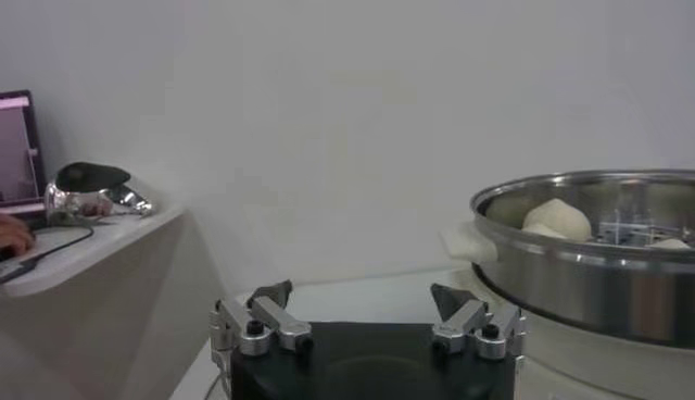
Need depth of point (257, 252) from the camera. Roughly is fine.
=> roughly 75 centimeters
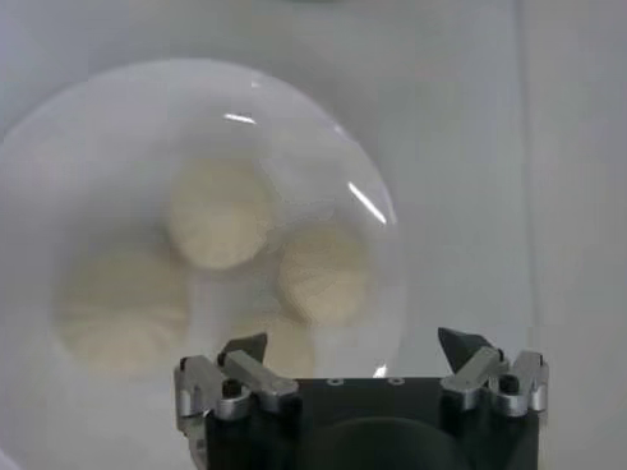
Need depth of point (279, 133) from the camera. Roughly is fine.
=> roughly 34 centimeters
